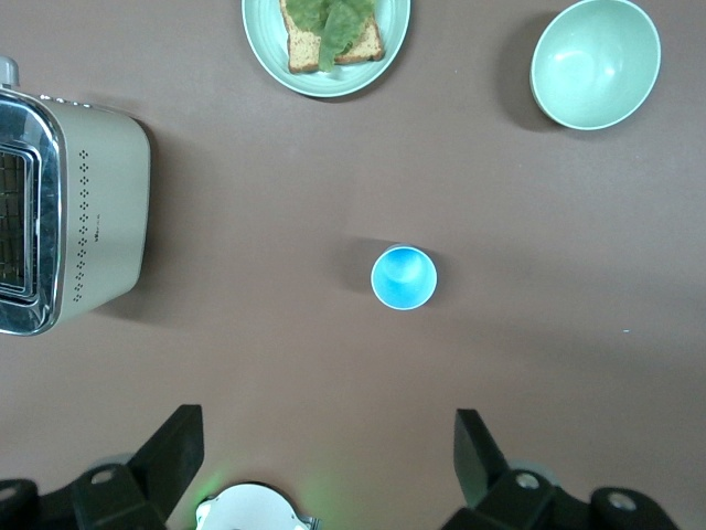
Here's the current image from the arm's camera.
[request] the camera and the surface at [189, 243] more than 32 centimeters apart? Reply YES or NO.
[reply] YES
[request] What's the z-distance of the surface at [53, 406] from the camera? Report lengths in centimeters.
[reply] Around 68.3 centimeters
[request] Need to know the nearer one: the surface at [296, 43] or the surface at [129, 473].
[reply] The surface at [129, 473]
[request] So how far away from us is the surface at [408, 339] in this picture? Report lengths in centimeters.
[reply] Around 61.3 centimeters
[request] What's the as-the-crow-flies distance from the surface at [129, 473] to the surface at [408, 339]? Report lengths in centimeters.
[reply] Around 52.0 centimeters
